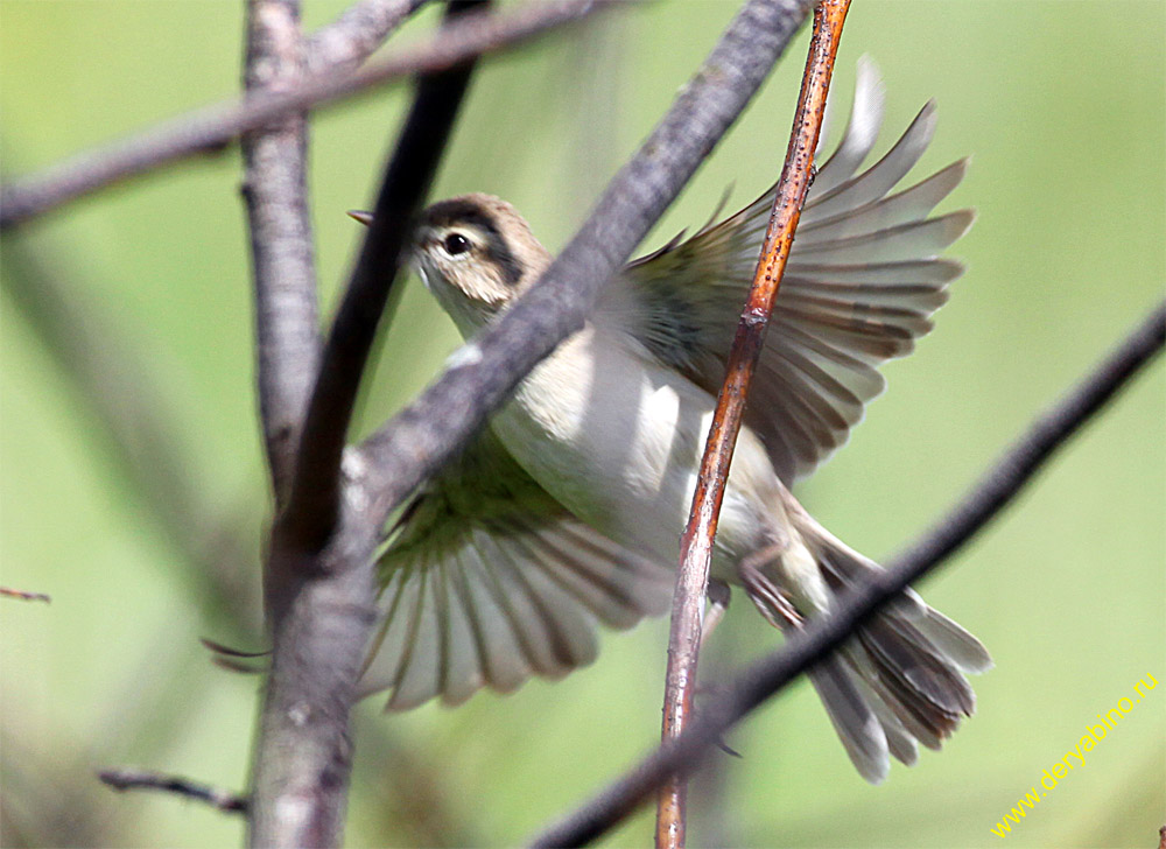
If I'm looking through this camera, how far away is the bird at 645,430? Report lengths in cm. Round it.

24 centimetres.

